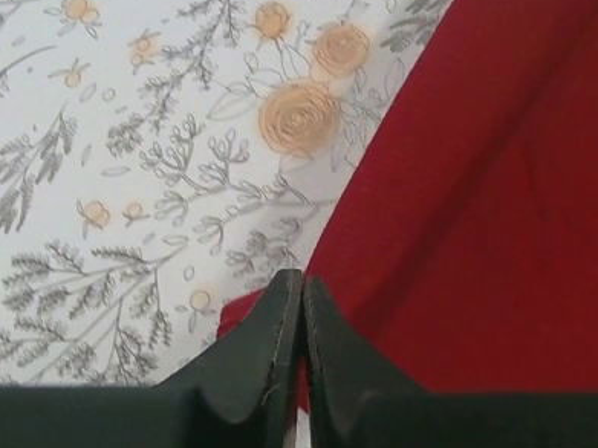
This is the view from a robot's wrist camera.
range to the spot at (286, 84): 29 centimeters.
the spot at (230, 338) distance from viewpoint: 10 centimeters.
d(the spot at (253, 48), the spot at (230, 338)): 23 centimeters.
